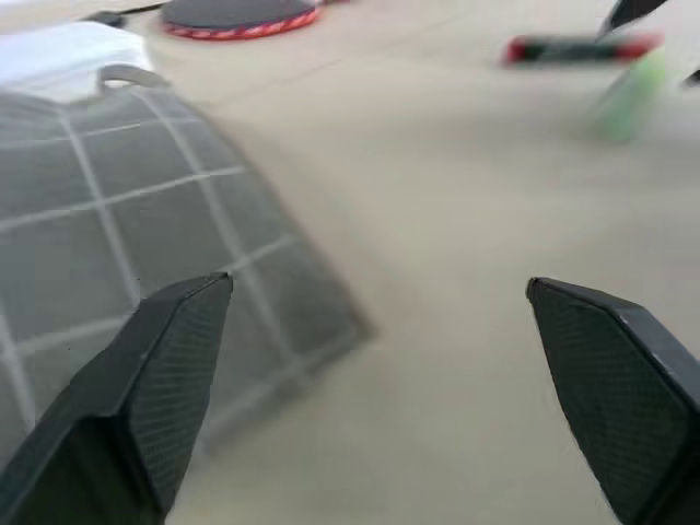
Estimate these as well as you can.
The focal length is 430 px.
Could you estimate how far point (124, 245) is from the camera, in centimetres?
14.6 cm
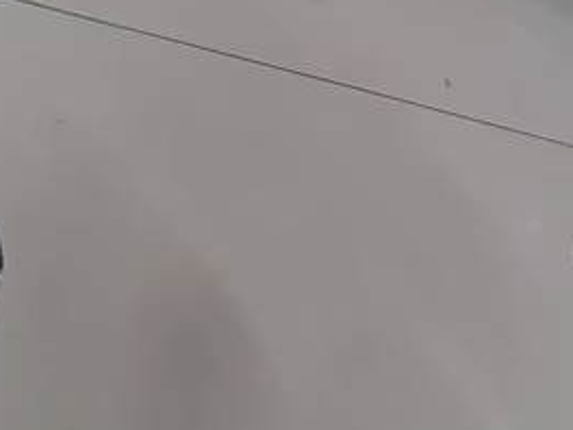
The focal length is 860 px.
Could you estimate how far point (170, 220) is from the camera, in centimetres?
17.9 cm
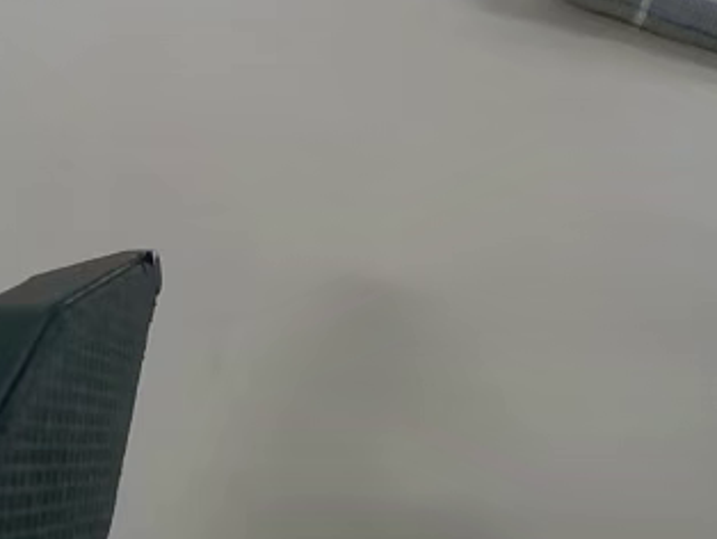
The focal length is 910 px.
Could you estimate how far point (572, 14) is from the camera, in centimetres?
20.6 cm
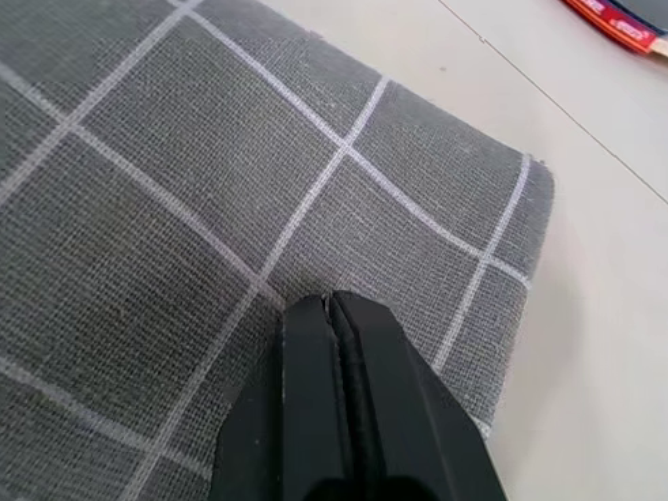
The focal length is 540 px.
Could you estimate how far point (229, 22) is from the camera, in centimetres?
10.8 cm
